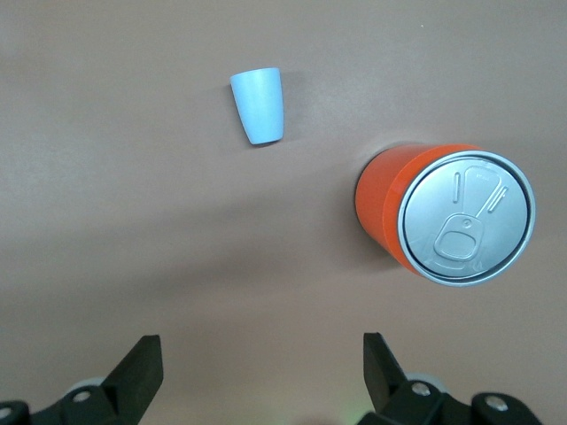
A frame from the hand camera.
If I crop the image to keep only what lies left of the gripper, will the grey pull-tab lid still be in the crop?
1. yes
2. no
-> 2
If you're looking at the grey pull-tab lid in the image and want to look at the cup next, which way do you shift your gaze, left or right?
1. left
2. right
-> 1
